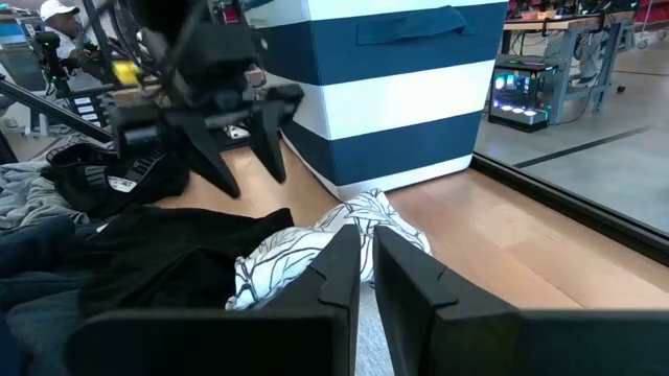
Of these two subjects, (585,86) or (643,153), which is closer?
(643,153)

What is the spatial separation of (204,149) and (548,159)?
118.39 inches

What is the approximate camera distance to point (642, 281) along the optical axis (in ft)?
0.948

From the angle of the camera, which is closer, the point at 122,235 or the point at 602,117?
the point at 122,235

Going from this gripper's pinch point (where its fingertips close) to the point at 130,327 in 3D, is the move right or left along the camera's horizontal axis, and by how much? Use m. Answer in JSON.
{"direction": "left", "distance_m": 0.031}

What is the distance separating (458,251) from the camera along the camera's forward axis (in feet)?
1.160

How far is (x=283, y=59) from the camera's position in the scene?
450mm

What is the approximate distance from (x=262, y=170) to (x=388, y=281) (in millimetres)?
547

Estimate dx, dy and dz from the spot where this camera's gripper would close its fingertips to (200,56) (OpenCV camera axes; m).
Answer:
(-0.119, -0.125, 0.164)

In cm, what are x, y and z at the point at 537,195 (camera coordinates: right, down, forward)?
(25.9, 1.0, 42.7)

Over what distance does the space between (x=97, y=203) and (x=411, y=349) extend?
1.784ft

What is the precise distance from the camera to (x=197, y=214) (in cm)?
43.2

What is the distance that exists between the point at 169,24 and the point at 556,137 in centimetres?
350.1

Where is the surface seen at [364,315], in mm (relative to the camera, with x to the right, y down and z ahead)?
(24, 103, 271)

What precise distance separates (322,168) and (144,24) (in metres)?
0.261

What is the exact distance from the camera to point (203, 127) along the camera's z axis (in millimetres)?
292

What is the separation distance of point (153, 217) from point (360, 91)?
1.003 ft

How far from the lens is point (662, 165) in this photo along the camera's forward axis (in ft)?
7.736

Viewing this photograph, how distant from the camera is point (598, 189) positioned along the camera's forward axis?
2182mm

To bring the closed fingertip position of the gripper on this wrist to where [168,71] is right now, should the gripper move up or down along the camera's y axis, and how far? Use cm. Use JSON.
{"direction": "up", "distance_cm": 12.5}

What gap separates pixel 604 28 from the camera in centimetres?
324.6

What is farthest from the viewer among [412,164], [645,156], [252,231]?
[645,156]

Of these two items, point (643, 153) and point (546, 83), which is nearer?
point (643, 153)

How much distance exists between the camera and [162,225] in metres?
0.422

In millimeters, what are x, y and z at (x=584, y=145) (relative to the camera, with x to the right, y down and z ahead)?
(2110, -356, 2816)

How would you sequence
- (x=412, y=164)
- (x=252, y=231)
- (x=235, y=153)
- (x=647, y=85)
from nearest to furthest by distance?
1. (x=252, y=231)
2. (x=412, y=164)
3. (x=235, y=153)
4. (x=647, y=85)

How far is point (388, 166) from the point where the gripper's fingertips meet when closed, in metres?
0.363
